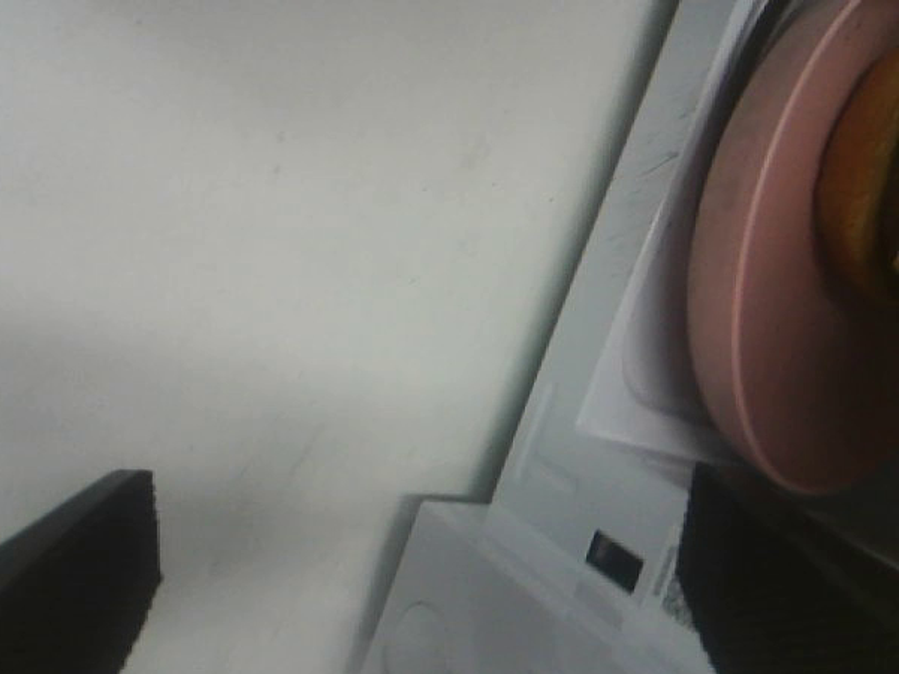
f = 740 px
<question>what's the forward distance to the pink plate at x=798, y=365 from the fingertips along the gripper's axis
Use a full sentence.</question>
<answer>Projected onto the approach axis, the distance from the fingertips to the pink plate at x=798, y=365 comes to 7.3 inches.</answer>
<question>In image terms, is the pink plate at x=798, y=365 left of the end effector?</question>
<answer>No</answer>
